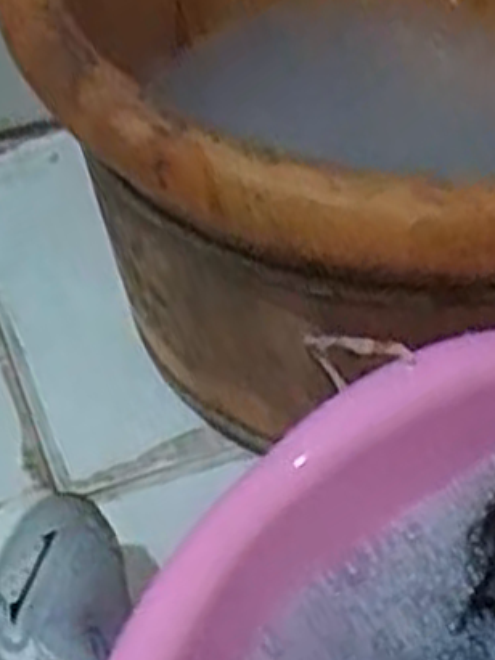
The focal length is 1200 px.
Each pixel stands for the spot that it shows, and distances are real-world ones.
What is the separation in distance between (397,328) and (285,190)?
11.0 cm

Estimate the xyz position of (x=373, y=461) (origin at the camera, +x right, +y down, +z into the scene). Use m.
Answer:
(0.050, 0.052, 0.468)

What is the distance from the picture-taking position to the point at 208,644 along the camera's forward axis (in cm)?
43.6

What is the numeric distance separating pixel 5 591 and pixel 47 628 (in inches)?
1.10

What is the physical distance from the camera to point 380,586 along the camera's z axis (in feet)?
1.58

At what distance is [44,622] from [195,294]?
0.17 meters

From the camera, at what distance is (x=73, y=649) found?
0.49 m

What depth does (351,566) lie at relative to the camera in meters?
0.48

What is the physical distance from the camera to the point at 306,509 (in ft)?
1.51

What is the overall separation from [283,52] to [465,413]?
44.3cm

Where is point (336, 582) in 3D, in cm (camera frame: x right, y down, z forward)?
(3.6, 10.2, 48.0)

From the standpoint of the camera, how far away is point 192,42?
0.83 m

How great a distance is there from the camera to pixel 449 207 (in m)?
0.45

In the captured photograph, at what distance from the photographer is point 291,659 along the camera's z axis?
0.46 metres

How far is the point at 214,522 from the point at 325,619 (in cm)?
6.9

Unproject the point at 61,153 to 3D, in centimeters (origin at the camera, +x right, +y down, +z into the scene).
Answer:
(-13.1, -12.5, 90.2)

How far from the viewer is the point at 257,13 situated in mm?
843
